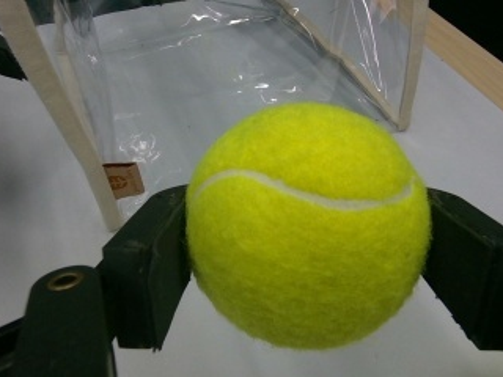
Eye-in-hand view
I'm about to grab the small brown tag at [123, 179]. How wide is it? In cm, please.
1.6 cm
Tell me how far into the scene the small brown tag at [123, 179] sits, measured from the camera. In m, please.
0.196 m
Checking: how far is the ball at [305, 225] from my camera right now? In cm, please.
6.9 cm
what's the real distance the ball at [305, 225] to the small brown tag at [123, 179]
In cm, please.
15.8 cm
